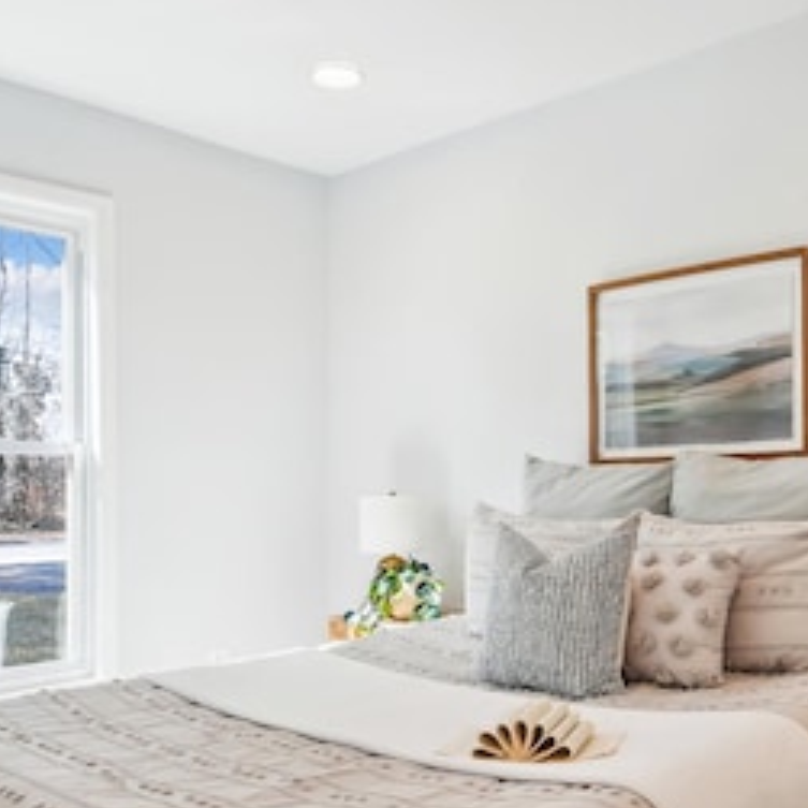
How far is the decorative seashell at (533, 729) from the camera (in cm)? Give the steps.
Endpoints: (475, 735), (596, 736)
Physical size ≈ 22.0 cm
Apparent size = √((596 − 475)² + (736 − 735)²) = 121 px
Focal length ≈ 950 px
Depth = focal length × physical size / apparent size = 950 × 22.0 / 121 = 172.7 cm
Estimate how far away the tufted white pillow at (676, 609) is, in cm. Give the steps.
Endpoints: (684, 547), (684, 689)
Physical size ≈ 35.5 cm
Apparent size = 689 − 547 = 142 px
Depth = focal length × physical size / apparent size = 950 × 35.5 / 142 = 237.5 cm
